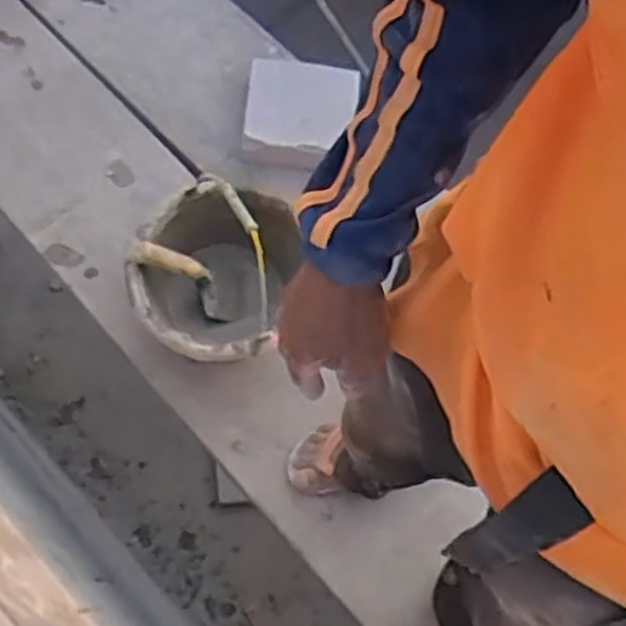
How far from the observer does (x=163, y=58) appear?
1640 millimetres

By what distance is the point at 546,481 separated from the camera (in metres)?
0.436

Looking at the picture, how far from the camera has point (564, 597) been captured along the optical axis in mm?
657

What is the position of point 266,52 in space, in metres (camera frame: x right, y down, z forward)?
(-0.097, -0.540, 1.667)

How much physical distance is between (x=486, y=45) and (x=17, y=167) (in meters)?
1.275

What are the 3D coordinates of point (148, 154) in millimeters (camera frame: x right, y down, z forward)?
(-319, -308, 1548)

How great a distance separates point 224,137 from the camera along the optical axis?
1618mm

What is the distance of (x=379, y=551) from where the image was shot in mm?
1371

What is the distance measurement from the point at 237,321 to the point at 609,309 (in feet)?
3.548

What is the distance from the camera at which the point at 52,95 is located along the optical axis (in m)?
1.581

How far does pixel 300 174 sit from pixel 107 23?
0.554m

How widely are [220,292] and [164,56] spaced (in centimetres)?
58.5

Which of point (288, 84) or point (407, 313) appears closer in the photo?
point (407, 313)

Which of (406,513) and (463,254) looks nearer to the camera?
(463,254)

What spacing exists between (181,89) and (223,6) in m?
0.235

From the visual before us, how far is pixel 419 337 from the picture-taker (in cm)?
56.8

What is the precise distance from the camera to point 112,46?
65.10 inches

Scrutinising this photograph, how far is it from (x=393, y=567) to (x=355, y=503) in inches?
4.41

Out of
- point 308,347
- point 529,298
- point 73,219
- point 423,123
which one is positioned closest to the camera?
point 529,298

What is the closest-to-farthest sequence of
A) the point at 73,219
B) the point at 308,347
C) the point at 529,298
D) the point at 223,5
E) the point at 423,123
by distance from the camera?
the point at 529,298
the point at 423,123
the point at 308,347
the point at 73,219
the point at 223,5

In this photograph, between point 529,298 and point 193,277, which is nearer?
point 529,298

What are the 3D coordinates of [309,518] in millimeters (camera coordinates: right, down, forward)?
(-11, 339, 1395)

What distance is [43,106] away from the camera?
61.68 inches
